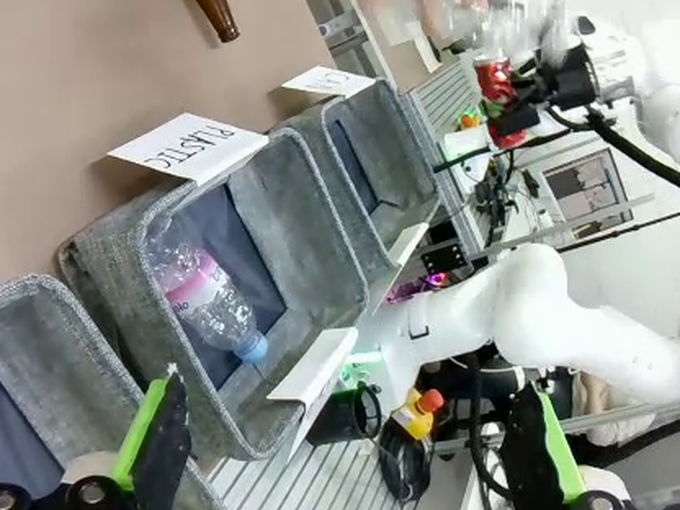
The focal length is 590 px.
**Question:** Is the surface at [311, 388] at a shallower depth than the surface at [49, 389]? Return JSON.
**Answer:** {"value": false}

**Question:** Pick the nearer of the BOTTLE basket located at [30, 327] and the surface at [662, 278]. Return JSON.
**Answer:** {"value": "BOTTLE basket located at [30, 327]"}

**Question:** At what distance from the camera does the surface at [41, 306] appear (centimetres)? Return JSON.
**Answer:** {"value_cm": 34.3}

**Question:** Depth estimate for the surface at [352, 417], please. Give it in centimetres. Return JSON.
**Answer:** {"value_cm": 87.2}

**Question:** Please report the distance between the lens and the surface at [391, 365]. Give it in centimetres. Return JSON.
**Answer:** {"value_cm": 96.0}

